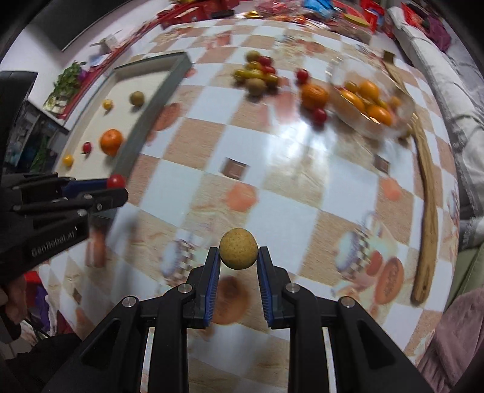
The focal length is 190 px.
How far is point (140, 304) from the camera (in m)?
0.064
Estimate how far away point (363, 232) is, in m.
0.159
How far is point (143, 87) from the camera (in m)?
0.262
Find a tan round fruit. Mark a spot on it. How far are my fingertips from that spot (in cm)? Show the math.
Where the fingertips would meet: pixel (239, 257), depth ≈ 12.9 cm
Tan round fruit: pixel (239, 253), depth ≈ 11.0 cm
Forward = object depth - fingertip depth = 11.0 - 12.9 = -1.9 cm
Right of the fingertips ≈ 0.0 cm
Down from the fingertips ≈ -0.8 cm
Distance = √(forward² + right² + down²) = √((-1.9)² + 0.0² + (-0.8)²) = 2.1 cm
